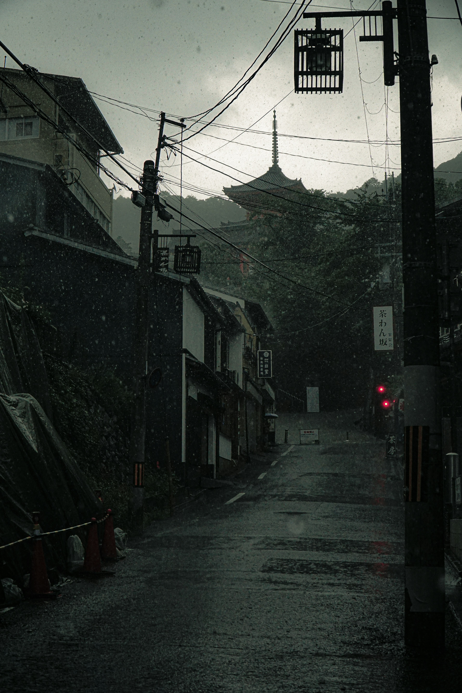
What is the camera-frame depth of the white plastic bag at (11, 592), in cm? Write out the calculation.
Opposite edges: (8, 577), (13, 604)
Actual size across the view ≈ 31.3 cm
Size in the image = √((13 - 8)² + (604 - 577)²) = 27 px
Focal length ≈ 670 px
Distance from the camera = focal length · actual size / size in the image = 670 · 31.3 / 27 = 776.7 cm
